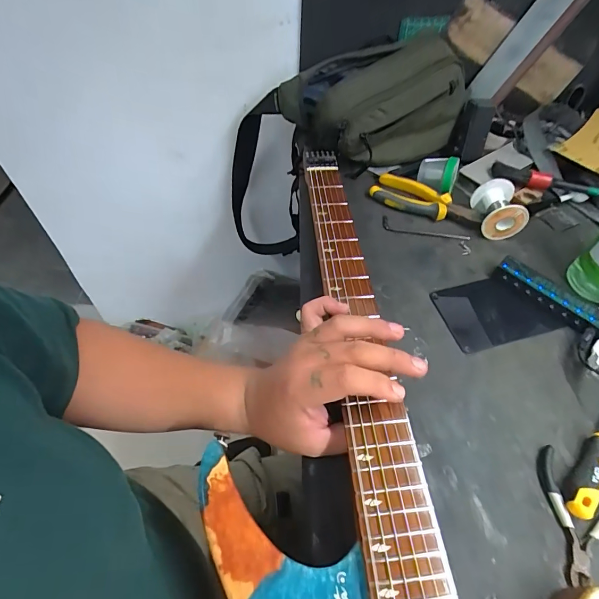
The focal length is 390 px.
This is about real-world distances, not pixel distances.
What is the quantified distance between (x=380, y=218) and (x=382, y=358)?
10.87 inches

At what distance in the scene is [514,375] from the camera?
393mm

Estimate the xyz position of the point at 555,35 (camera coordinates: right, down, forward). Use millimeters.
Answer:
(345, -355, 520)

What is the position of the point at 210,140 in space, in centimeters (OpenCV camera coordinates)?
(-16.1, -29.0, 70.2)

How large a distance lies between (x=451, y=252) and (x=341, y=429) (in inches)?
11.13

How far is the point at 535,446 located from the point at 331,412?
0.625 ft

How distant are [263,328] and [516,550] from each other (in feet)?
2.654

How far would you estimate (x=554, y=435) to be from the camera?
354mm

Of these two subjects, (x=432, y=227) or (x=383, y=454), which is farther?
(x=432, y=227)

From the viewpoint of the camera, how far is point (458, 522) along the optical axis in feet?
1.027

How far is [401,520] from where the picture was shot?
26.8 cm

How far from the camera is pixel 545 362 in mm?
400

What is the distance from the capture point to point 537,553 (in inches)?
11.85

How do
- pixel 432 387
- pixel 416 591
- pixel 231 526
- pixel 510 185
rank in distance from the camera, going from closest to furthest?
pixel 416 591
pixel 231 526
pixel 432 387
pixel 510 185

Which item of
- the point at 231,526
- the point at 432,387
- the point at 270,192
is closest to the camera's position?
the point at 231,526

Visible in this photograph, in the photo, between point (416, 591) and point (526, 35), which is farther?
point (526, 35)

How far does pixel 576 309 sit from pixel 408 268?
0.180 metres

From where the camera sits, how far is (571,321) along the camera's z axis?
0.420 m

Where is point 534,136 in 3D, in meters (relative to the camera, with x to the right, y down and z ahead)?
(0.351, -0.243, 0.578)

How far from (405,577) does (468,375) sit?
208mm

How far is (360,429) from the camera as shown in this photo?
0.999 ft

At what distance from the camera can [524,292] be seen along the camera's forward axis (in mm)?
438

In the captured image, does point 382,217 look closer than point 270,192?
Yes
